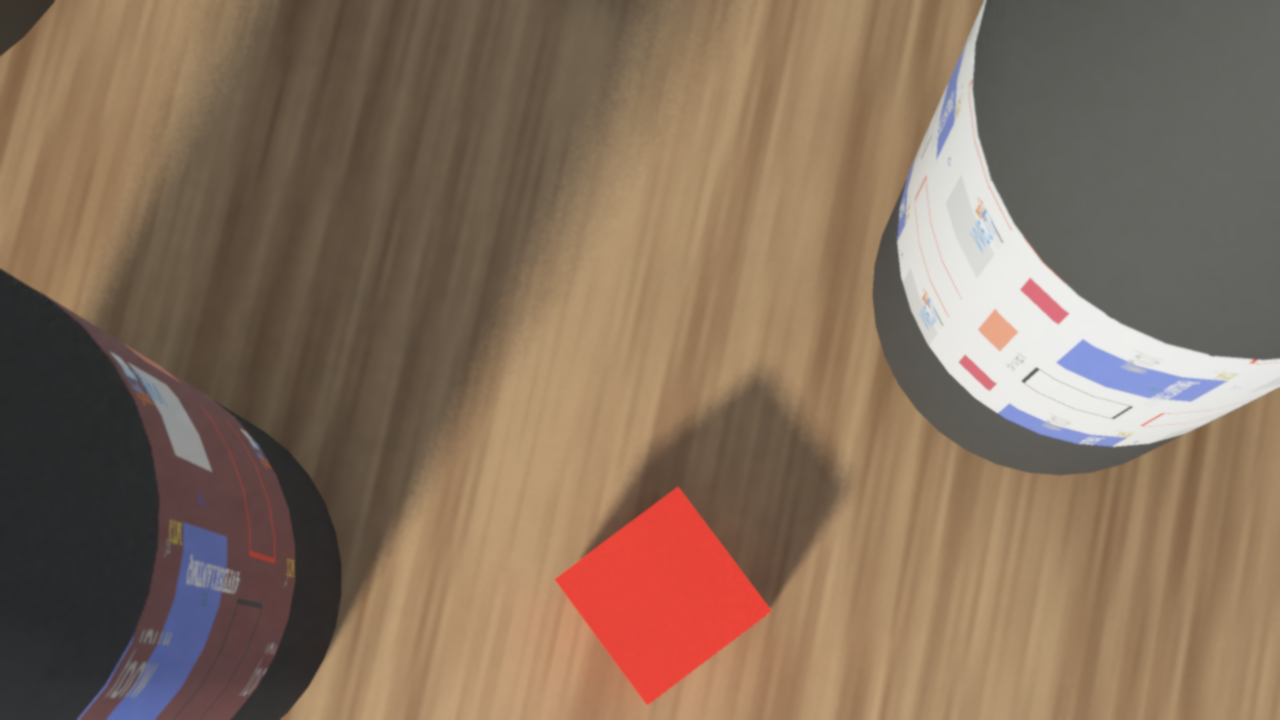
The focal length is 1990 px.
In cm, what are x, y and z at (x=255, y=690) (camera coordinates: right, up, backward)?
(-5.5, -4.7, -28.3)

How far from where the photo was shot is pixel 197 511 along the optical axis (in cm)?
22.8

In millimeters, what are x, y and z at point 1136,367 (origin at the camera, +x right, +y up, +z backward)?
(56, -1, -226)

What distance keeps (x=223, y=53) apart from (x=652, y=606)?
0.400ft

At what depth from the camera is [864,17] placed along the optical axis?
338 millimetres

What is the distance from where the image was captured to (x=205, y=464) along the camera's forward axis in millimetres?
238

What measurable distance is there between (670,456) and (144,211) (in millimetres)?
98

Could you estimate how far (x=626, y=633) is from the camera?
299 millimetres

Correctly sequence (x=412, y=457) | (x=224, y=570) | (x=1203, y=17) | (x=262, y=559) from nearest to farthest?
(x=1203, y=17) → (x=224, y=570) → (x=262, y=559) → (x=412, y=457)

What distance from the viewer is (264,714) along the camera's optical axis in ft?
0.994

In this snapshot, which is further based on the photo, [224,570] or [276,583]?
[276,583]

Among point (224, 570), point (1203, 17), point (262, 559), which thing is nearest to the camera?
point (1203, 17)

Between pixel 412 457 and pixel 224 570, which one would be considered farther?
pixel 412 457

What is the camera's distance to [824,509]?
1.064ft

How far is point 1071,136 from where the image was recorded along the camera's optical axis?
18.7 centimetres

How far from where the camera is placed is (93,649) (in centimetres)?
19.7

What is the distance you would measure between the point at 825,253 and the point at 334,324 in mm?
82

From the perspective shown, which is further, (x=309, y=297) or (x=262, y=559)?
(x=309, y=297)

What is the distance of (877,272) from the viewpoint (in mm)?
323

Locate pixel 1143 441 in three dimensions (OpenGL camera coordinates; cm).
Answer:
(7.1, -1.2, -28.2)

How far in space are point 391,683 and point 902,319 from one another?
0.101 m

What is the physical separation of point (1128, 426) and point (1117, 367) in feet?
0.123
